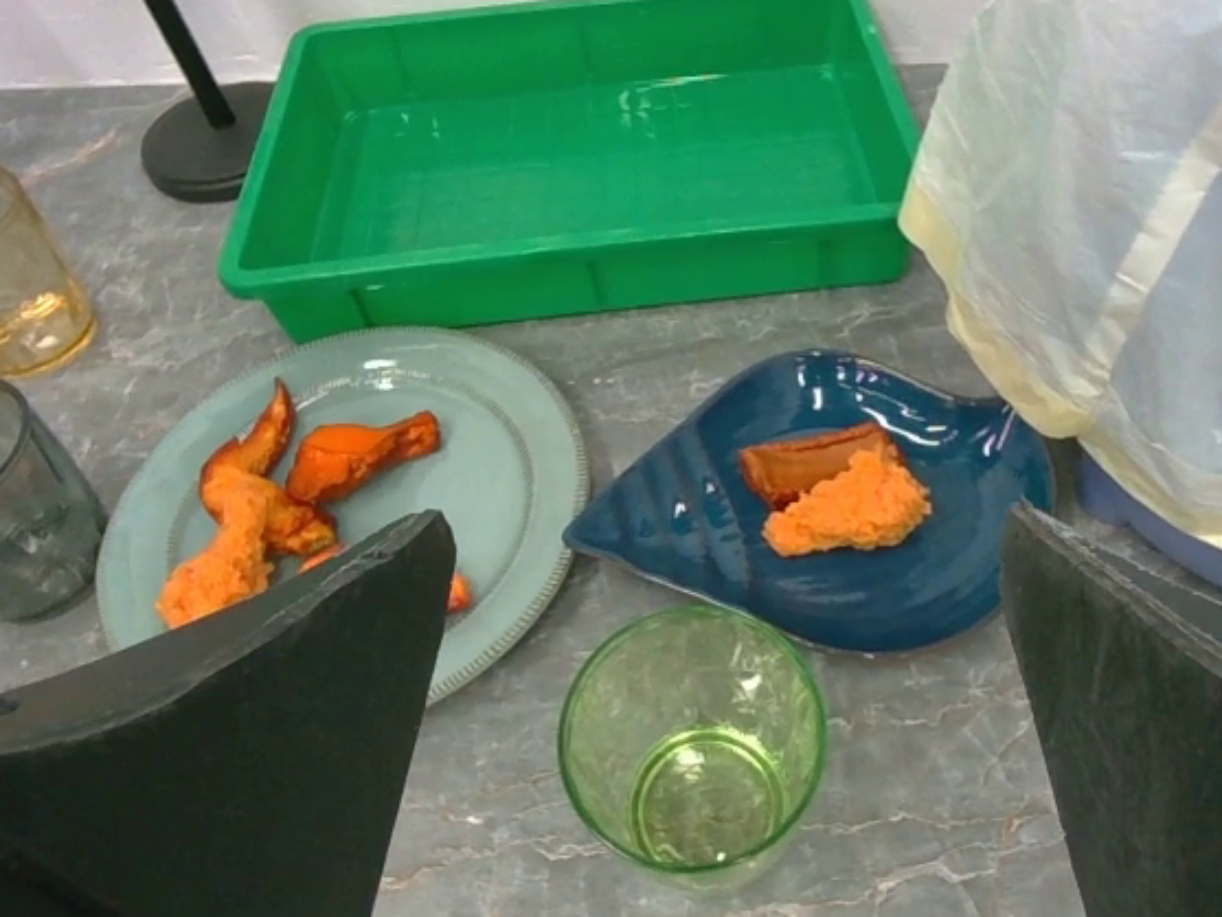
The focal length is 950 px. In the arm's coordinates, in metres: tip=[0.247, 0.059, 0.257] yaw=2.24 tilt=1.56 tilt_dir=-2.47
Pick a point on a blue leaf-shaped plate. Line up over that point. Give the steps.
Blue leaf-shaped plate: pixel (683, 529)
Going straight down, the gripper lands at: (755, 877)
Offset right in the picture ≈ -0.029 m
Offset up in the picture ≈ 0.147 m
Picture right, in the arm's axes = (cos(yaw), sin(yaw)) = (cos(2.24), sin(2.24)) = (-0.620, 0.784)
Picture up, in the arm's axes = (-sin(yaw), cos(yaw)) = (-0.784, -0.620)
Move = offset right · picture right + offset up · picture up = -0.029 · (-0.620, 0.784) + 0.147 · (-0.784, -0.620) = (-0.097, -0.114) m
Goal = tip + move = (0.247, 0.059) + (-0.097, -0.114) = (0.150, -0.055) m
Length of the move = √((-0.097)² + (-0.114)²) = 0.150 m
Lined up already (within 0.02 m)? 0.150 ≥ 0.02, so no
